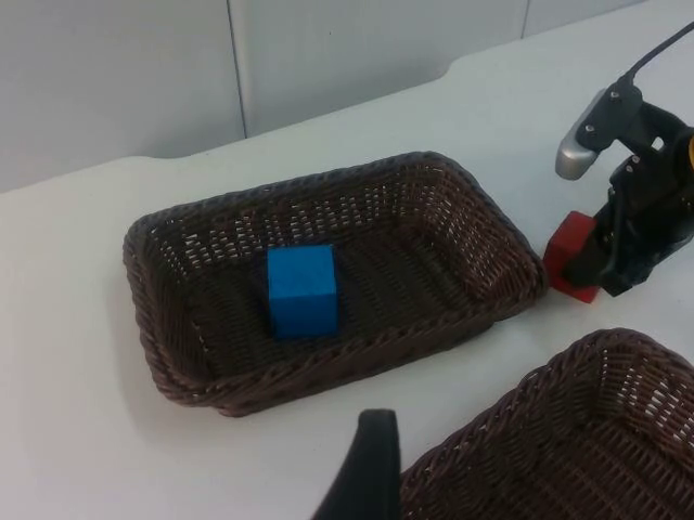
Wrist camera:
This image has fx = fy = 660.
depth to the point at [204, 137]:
29 inches
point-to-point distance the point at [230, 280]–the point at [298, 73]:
12 inches
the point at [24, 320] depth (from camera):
21 inches
